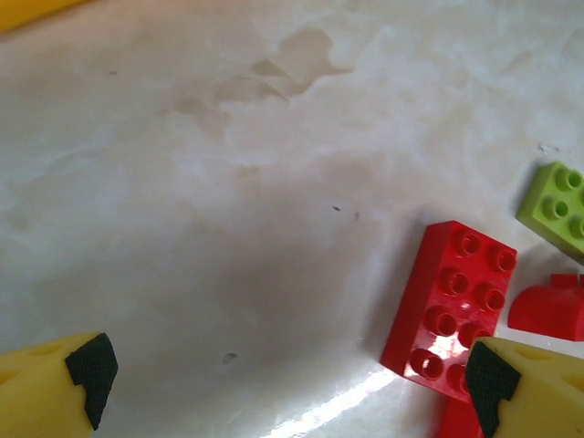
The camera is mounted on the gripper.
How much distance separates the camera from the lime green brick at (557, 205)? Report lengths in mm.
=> 163
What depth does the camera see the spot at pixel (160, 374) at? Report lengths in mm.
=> 133
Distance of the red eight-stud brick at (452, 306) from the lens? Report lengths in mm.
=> 137
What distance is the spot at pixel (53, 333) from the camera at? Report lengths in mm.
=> 128
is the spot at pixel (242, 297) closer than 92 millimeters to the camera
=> nope
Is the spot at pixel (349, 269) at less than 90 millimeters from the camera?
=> nope
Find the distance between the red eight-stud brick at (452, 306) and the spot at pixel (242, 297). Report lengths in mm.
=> 81
